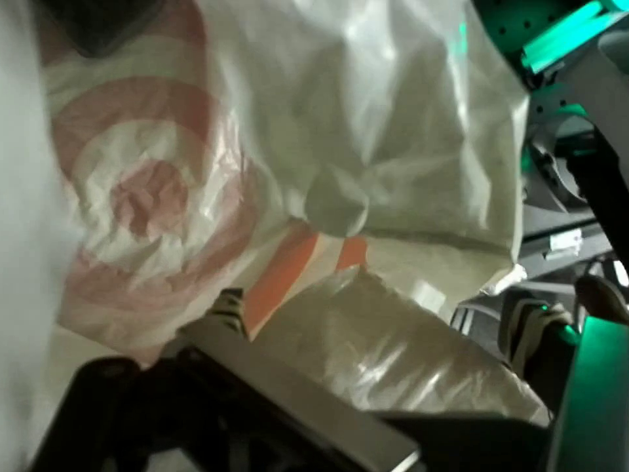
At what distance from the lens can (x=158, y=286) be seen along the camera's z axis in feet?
0.849

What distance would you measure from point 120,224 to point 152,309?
4.9 centimetres

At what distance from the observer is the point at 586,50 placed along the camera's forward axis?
1.073 ft

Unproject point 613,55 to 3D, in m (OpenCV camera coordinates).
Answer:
(0.201, -0.122, 0.338)

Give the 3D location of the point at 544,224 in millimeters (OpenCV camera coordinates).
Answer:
(223, -11, 486)

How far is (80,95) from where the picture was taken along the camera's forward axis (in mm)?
249

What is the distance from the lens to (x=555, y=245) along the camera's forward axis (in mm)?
492

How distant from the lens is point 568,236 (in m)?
0.490

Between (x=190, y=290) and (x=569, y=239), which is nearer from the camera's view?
(x=190, y=290)

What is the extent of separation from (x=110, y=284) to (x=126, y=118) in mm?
90

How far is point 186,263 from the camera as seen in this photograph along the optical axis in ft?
0.857

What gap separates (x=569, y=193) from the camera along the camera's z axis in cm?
44.3

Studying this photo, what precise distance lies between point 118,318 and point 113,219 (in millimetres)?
55

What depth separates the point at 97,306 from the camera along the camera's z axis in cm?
25.6

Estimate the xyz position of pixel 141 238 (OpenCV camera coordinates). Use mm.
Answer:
(-93, 2, 253)

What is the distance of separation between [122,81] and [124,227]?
3.07 inches

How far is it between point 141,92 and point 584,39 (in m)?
0.386

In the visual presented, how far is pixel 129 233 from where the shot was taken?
0.829ft

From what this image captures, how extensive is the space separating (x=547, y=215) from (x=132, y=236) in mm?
392
